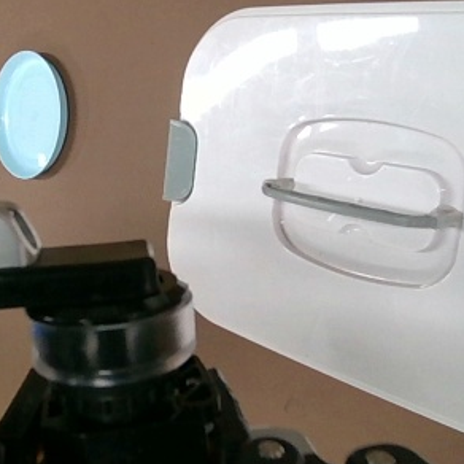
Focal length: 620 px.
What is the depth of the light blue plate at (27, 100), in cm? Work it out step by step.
True size: about 17.8 cm
Edge pixels: (29, 51), (29, 178)
Size in pixels = 178 - 51 = 127 px
Depth = focal length * true size / size in pixels = 620 * 17.8 / 127 = 86.9 cm
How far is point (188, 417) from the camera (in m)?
0.109
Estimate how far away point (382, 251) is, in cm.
36.9
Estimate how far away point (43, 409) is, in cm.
12.9
